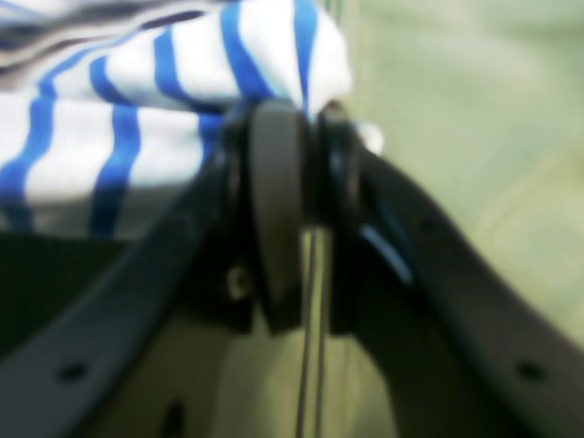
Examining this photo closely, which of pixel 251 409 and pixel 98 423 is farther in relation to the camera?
pixel 251 409

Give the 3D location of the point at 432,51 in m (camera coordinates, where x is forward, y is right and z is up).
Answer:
(0.246, 0.065, 0.078)

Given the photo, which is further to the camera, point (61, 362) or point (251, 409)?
point (251, 409)

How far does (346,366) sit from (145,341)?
6.43 inches

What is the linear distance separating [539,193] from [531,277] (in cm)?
3.7

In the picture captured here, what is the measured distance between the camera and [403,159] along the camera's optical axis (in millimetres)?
235

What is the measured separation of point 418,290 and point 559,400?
22mm

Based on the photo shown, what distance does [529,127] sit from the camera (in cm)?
23.9

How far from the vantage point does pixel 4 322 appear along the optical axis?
0.202m

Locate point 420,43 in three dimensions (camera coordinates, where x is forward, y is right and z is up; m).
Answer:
(0.246, 0.059, 0.081)

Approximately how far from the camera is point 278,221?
0.322 feet

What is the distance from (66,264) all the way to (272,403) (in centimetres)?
9.3

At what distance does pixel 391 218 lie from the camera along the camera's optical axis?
8.4 centimetres

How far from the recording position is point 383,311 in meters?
0.086

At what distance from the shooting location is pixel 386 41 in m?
0.246

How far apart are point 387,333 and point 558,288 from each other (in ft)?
0.559

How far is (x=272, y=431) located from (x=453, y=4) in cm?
20.4

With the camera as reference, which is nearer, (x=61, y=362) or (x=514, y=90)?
(x=61, y=362)

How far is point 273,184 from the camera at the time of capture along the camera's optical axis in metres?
0.098

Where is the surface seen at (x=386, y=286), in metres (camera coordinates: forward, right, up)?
(0.083, 0.014, -0.010)

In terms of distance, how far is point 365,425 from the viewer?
0.697 feet
